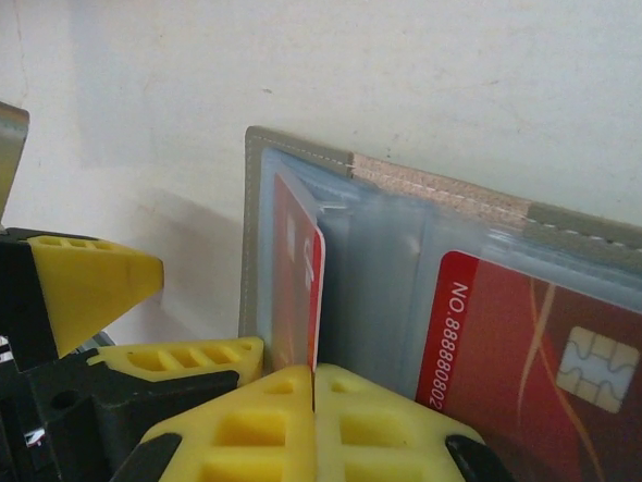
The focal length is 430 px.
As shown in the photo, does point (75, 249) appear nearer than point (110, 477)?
No

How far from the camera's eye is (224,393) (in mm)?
117

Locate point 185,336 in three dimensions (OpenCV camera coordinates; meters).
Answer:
(-0.067, 0.047, 0.208)

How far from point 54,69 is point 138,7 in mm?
128

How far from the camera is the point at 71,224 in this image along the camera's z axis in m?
0.301

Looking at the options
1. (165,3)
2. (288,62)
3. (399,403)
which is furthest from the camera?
(165,3)

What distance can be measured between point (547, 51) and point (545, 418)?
7.3 centimetres

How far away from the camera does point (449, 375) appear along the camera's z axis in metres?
0.101

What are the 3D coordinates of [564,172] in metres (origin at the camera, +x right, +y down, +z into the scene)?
(0.048, -0.013, 0.085)

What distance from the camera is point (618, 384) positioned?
78 mm

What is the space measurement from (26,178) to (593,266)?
1.414ft

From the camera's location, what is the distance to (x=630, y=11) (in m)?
0.074

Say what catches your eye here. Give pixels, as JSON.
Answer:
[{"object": "red credit card", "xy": [311, 291]}]

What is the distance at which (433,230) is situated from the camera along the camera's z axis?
9.9cm

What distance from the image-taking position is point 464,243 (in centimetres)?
9.4

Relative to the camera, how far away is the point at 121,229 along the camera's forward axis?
0.788ft

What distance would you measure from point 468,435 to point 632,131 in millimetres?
60

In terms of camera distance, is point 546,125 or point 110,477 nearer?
point 546,125
